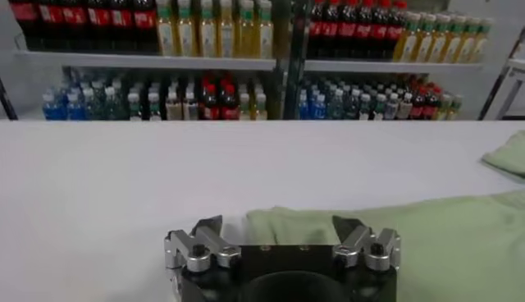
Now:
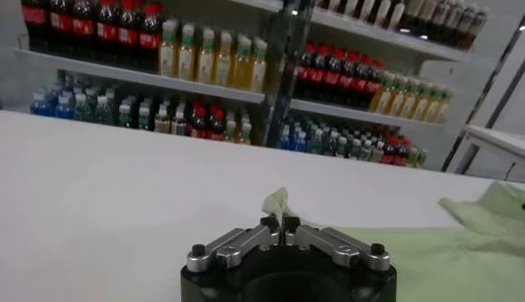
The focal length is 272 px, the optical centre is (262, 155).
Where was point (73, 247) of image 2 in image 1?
[73, 279]
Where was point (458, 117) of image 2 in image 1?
[499, 52]
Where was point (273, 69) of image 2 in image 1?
[281, 30]
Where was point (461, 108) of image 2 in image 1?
[502, 41]
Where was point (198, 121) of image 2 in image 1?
[210, 98]
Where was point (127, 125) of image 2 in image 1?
[138, 114]
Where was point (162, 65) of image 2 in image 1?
[162, 44]
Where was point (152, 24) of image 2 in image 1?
[145, 0]
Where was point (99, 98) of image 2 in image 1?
[107, 90]
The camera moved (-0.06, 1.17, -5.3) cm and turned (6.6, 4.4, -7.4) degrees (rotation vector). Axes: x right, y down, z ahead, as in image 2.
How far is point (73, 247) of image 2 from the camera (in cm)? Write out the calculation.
Match in image 1: (73, 279)
Lens distortion: small
With the camera's turn undone = (73, 279) rotated by (-6.6, -4.4, 7.4) degrees = (9, 298)
Parallax in x = 9 − 73 = -64 px
Pixels from centre = 9 − 262 = -253 px
Depth = (focal length × move right − pixels from centre × move ahead) ÷ parallax = (272 × (-0.06) − (-253) × (-5.3)) ÷ (-64) = (-16.32 − 1340.9) ÷ (-64) = -1357.22 ÷ (-64) = 21.2 cm
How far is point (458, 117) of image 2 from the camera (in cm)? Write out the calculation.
Match in image 1: (499, 52)
Lens distortion: small
With the camera's turn undone = (499, 52) rotated by (-6.6, -4.4, 7.4) degrees = (467, 118)
Parallax in x = 467 − 458 = 9 px, too small to triangulate
Estimated depth ≈ 133.5 cm
